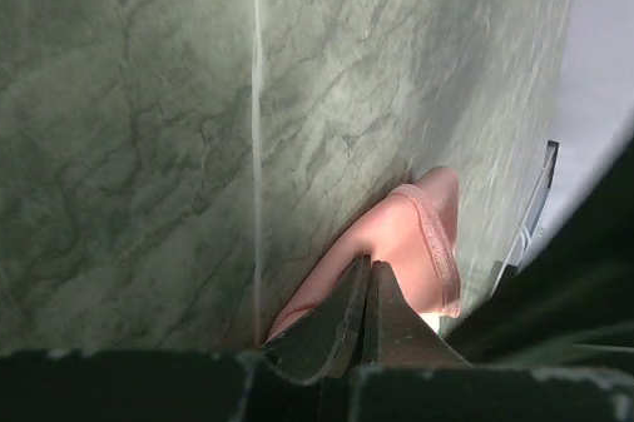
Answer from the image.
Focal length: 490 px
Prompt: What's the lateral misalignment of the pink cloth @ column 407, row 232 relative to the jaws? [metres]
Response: 0.011m to the right.

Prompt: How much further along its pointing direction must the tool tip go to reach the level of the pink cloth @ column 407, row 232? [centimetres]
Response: Around 1.2cm.

